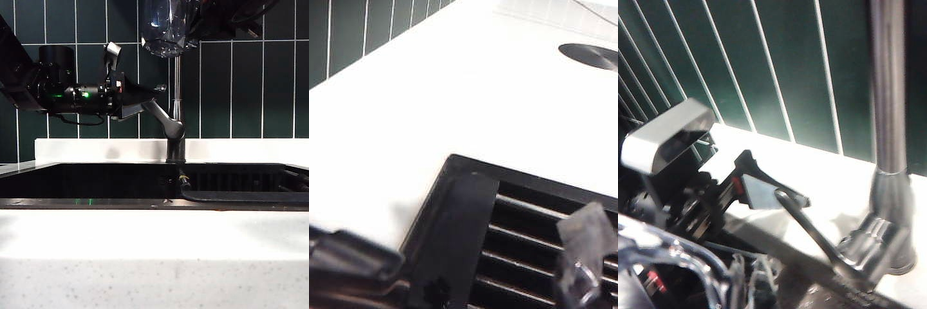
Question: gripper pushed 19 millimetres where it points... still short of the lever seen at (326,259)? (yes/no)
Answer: yes

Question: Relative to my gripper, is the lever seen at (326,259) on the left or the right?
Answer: left

